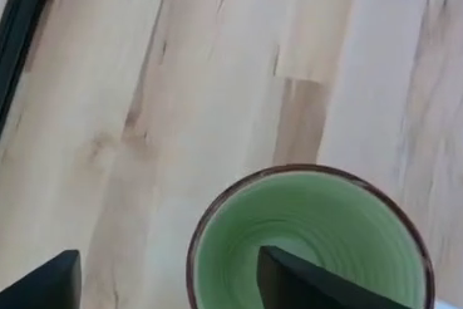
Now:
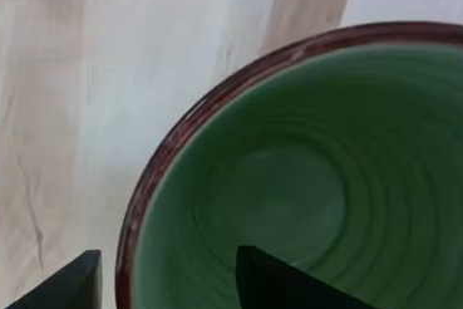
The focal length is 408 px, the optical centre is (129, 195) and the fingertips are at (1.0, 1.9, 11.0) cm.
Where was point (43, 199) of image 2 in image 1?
[122, 270]
